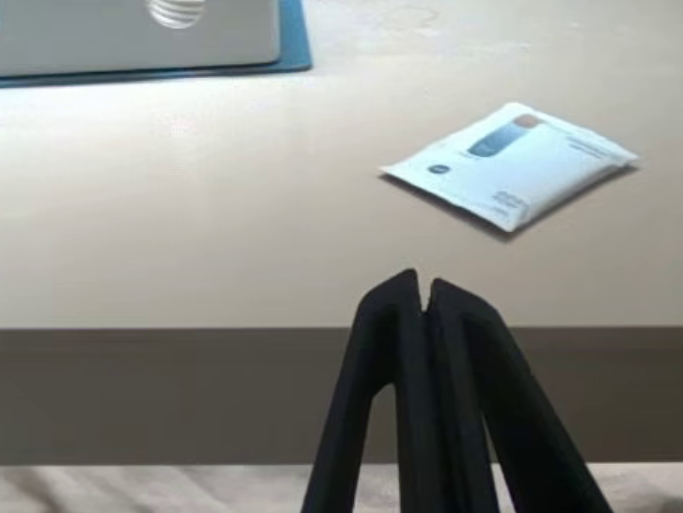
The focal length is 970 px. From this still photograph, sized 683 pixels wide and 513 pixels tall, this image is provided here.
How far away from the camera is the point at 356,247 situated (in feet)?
1.684

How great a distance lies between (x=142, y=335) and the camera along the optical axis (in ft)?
1.508

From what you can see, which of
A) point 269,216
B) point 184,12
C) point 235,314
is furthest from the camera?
point 184,12

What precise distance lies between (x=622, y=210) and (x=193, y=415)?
0.845 feet

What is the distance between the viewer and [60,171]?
0.586 m

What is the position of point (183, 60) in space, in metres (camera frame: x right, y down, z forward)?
(-0.110, -0.134, 0.692)

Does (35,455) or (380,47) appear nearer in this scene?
(35,455)

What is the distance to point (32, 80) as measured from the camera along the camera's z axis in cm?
69.3

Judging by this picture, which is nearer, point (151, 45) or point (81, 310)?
point (81, 310)

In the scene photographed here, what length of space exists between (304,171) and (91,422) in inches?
7.58

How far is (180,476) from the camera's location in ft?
2.561

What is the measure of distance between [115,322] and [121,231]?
82mm

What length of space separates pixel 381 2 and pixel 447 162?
0.282m

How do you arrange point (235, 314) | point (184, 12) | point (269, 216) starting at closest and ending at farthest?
point (235, 314)
point (269, 216)
point (184, 12)

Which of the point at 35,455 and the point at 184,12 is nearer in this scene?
the point at 35,455

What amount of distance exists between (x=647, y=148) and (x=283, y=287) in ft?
0.844

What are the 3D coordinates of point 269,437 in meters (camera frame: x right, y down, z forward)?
(-0.037, 0.093, 0.495)

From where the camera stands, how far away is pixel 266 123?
63.5 centimetres

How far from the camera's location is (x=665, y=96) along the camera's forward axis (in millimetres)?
662

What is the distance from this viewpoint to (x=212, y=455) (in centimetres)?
50.5

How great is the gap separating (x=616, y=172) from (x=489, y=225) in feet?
0.325

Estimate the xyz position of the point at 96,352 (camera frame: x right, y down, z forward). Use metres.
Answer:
(-0.117, 0.046, 0.464)

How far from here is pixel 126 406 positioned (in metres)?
0.483
